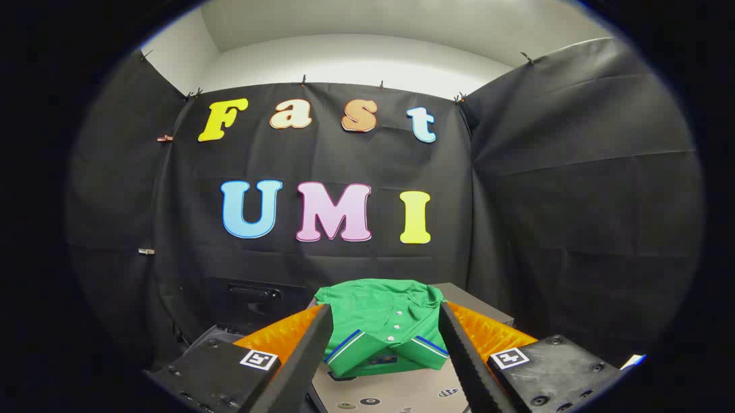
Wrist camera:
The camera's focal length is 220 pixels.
what is distance of the spot at pixel <508, 263> to the camera
Reply in plain English.
The depth is 81.8 cm.
Which is at a greater distance from the camera, the spot at pixel <367, 96> or the folded green polo shirt at pixel <383, 326>? Reply in plain English.
That's the spot at pixel <367, 96>.
I'm trying to tell which is farther from the camera, the spot at pixel <413, 93> or the spot at pixel <485, 85>. Reply in plain English.
The spot at pixel <413, 93> lies farther out.
Is the spot at pixel <570, 180> farther from the camera than the spot at pixel <373, 73>, or is it the other way around? Reply in plain English.
Probably the spot at pixel <373, 73>.
Give the 3D distance separating the spot at pixel <570, 180> and the folded green polo shirt at pixel <383, 326>. Reply in plain English.
It's about 77.4 cm.
distance from camera to the spot at pixel <362, 171>? Reply in plain English.
It's about 108.3 cm away.
